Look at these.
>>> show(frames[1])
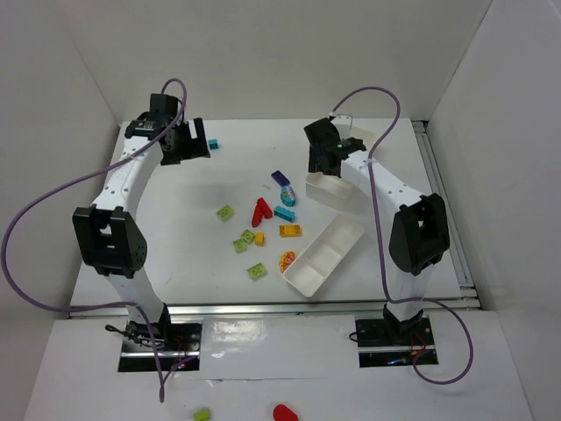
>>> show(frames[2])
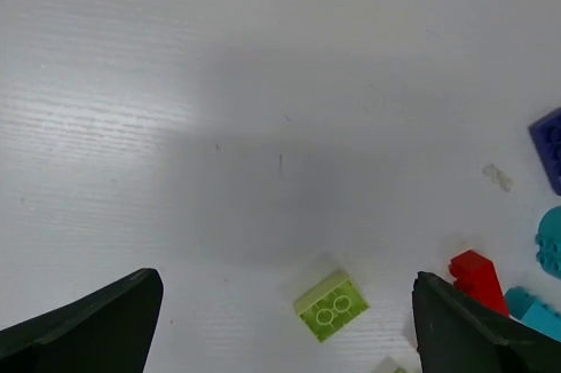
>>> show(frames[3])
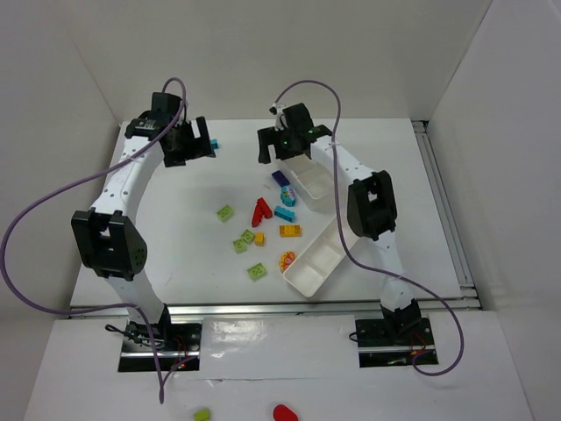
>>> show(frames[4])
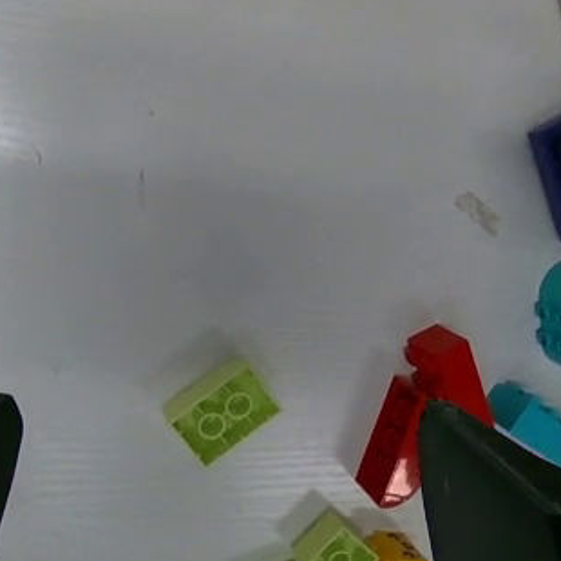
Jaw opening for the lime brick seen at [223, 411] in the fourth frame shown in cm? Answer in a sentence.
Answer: The lime brick seen at [223, 411] in the fourth frame shown is approximately 4.6 centimeters in width.
